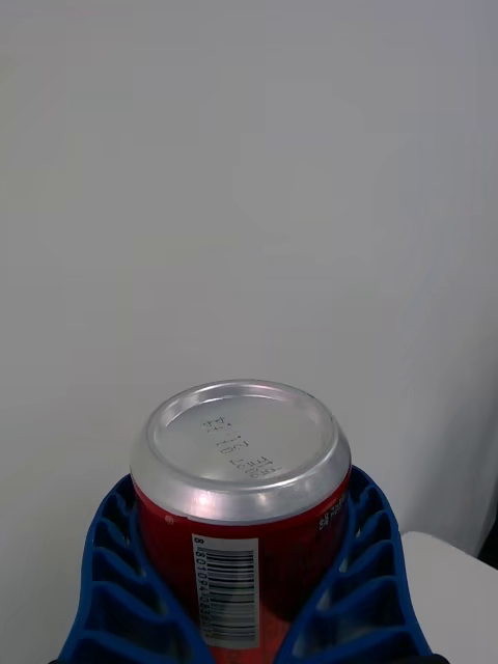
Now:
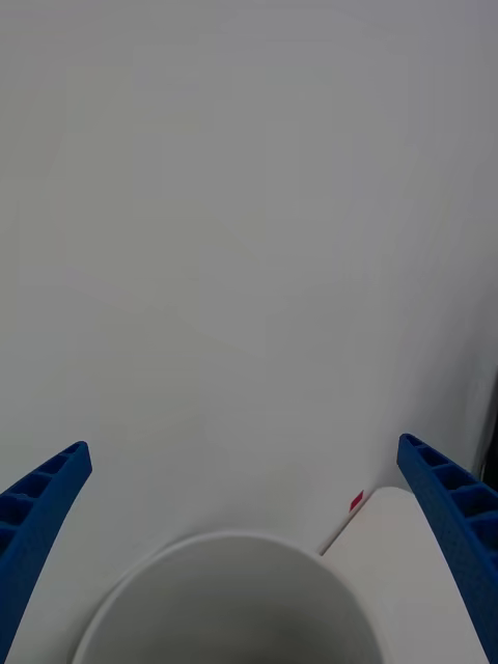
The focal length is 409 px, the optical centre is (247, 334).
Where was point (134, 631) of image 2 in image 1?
out of view
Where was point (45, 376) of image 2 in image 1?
out of view
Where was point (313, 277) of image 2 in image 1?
[353, 291]
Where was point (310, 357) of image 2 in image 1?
[343, 387]
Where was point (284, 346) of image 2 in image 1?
[315, 373]
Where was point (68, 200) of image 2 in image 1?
[40, 156]
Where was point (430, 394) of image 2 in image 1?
[459, 429]
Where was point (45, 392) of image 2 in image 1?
out of view
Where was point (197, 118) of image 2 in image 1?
[229, 67]
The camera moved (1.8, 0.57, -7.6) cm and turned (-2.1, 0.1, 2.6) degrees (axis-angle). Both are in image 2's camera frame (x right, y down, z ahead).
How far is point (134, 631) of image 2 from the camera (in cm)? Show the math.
In image 1: out of view, so can't triangulate
Depth ≈ 31.9 cm
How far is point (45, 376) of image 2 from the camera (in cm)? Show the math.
In image 1: out of view, so can't triangulate
Depth ≈ 23.7 cm
